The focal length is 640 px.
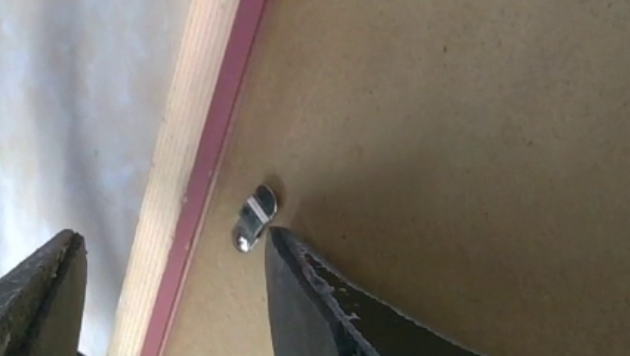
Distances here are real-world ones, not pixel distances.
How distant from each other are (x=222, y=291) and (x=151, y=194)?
3.7 centimetres

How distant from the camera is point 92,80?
0.215 m

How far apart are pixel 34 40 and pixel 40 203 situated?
7.1 centimetres

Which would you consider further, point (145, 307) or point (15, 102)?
point (15, 102)

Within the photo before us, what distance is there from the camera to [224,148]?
0.170m

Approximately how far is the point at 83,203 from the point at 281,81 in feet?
0.394

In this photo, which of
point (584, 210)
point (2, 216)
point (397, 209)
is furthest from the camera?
point (2, 216)

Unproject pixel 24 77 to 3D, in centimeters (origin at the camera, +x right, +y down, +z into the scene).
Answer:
(-12.2, -4.2, 25.1)

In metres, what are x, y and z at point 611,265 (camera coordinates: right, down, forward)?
(0.046, 0.014, 0.112)

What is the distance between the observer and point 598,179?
0.361 ft

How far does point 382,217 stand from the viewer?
137mm

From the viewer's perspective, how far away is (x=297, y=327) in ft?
0.369

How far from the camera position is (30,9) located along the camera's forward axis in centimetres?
23.6

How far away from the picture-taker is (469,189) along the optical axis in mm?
123

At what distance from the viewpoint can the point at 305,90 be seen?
0.485 ft

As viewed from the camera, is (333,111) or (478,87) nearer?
(478,87)

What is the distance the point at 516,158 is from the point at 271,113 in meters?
0.061

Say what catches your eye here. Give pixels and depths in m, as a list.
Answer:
- small metal clip [253, 219]: 0.162 m
